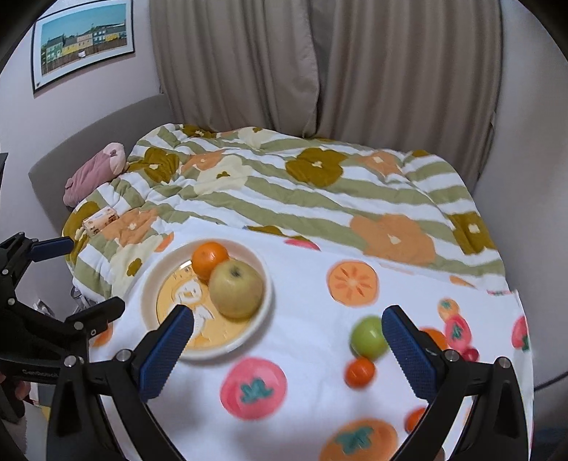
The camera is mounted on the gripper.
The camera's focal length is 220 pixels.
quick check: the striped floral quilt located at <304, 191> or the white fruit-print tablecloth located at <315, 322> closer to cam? white fruit-print tablecloth
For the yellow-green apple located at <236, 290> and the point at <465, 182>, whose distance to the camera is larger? point at <465, 182>
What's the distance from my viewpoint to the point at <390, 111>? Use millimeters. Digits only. 993
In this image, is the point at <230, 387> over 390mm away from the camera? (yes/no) no
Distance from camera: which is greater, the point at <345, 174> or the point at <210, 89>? point at <210, 89>
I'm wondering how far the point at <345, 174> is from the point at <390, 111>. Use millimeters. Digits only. 593
